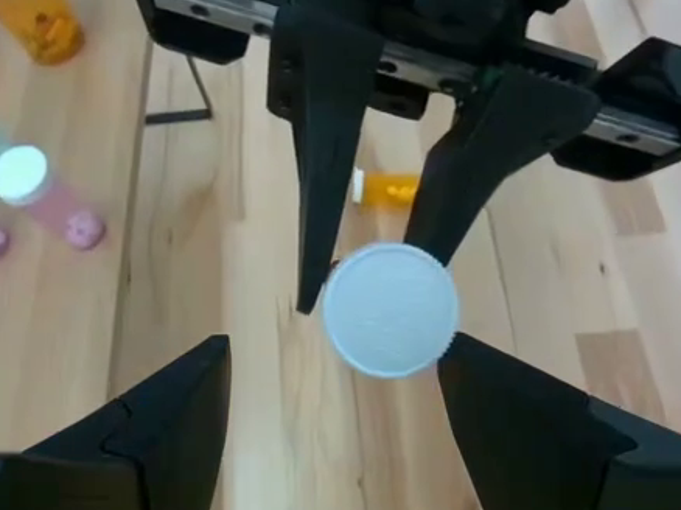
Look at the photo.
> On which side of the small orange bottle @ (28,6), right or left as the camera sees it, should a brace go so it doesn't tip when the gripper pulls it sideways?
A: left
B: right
B: right
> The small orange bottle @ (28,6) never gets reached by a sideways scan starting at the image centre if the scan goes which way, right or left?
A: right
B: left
A: right
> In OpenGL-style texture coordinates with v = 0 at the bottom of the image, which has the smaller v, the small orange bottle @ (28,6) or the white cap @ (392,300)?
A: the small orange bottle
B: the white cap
B: the white cap
